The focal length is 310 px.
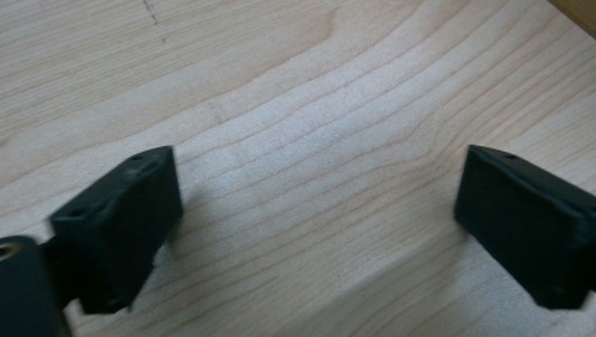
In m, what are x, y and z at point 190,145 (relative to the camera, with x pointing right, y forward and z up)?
(-0.037, 0.105, 0.008)

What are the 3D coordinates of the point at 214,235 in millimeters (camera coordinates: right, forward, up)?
(-25, 93, -21)

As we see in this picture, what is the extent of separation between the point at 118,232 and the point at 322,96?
0.264 feet

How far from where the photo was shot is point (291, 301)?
0.086m

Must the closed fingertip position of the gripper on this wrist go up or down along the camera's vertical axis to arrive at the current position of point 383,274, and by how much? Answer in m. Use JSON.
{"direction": "down", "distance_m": 0.025}

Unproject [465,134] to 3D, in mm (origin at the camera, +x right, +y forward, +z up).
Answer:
(61, 109, 12)

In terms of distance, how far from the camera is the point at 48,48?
0.397ft

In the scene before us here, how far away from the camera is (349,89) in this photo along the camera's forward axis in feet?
0.378

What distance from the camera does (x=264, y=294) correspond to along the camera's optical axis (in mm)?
87

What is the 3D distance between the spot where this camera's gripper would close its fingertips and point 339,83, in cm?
4.0

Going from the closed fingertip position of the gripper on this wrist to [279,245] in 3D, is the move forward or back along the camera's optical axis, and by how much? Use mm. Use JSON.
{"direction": "back", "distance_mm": 20}

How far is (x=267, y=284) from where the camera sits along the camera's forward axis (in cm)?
8.8

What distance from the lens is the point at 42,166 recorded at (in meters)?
0.101

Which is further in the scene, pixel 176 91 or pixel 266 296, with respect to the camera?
pixel 176 91

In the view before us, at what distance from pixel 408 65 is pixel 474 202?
0.064 metres

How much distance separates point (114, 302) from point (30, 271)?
0.016 m

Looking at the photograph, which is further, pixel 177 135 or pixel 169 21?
pixel 169 21

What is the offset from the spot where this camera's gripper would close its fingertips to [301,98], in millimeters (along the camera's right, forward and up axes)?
(-9, 1, 32)

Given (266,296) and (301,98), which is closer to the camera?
(266,296)

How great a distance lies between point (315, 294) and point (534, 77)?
11.9 centimetres

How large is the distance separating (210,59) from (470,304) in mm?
122

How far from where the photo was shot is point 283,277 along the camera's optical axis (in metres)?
0.089

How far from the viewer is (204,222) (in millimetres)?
95

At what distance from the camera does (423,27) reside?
0.422 ft

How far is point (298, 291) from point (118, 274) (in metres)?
0.047
